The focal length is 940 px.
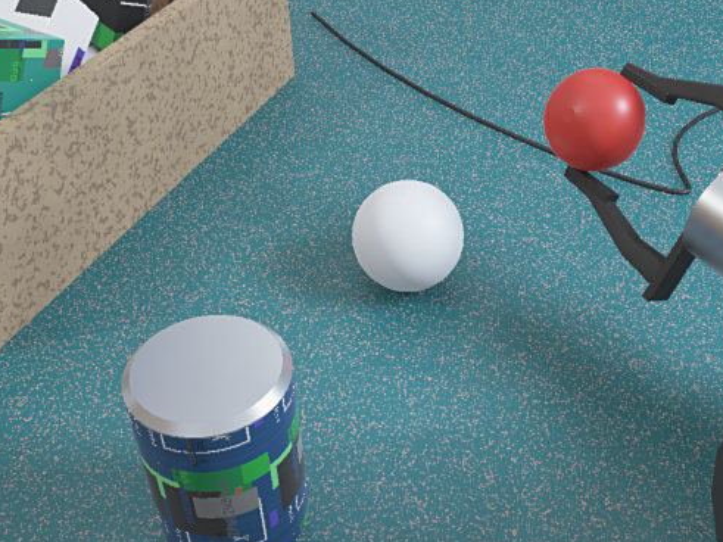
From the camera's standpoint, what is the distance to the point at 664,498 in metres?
0.48

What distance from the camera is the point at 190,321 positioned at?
440mm

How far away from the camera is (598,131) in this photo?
0.53 meters

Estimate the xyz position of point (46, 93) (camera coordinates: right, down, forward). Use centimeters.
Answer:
(-18.9, -10.6, 58.6)

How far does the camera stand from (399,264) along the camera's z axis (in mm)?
575

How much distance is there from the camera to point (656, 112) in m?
0.78

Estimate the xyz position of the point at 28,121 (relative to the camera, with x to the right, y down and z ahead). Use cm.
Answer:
(-19.2, -8.6, 56.4)

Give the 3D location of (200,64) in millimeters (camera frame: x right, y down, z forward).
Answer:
(-117, -152, 708)

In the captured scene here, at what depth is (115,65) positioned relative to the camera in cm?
62.1

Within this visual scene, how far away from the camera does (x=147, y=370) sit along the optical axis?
41.7cm

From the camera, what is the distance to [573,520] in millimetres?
476

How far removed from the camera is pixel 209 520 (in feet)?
1.41
